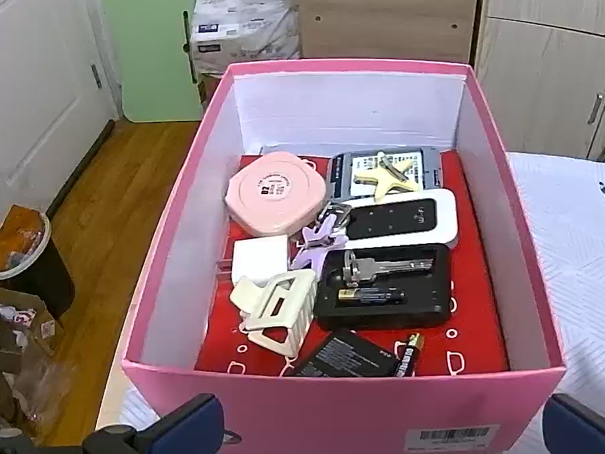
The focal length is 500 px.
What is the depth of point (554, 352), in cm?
22.6
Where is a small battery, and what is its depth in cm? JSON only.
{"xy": [371, 295], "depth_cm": 32.8}
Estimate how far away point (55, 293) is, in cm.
116.0
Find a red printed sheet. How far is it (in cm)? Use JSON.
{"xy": [478, 331], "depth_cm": 32.0}
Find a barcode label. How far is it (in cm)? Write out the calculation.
Position in the image: (455, 438)
Edge pixels: (405, 443), (494, 436)
Span in the image = sqrt((494 - 405)**2 + (443 - 436)**2) = 89 px
Actual span ~ 5.0 cm
Depth = focal length * actual span / span in the image = 500 * 5.0 / 89 = 28.1 cm
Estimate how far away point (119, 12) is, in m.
1.453
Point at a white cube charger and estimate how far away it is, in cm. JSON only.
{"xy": [258, 264], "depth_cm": 35.3}
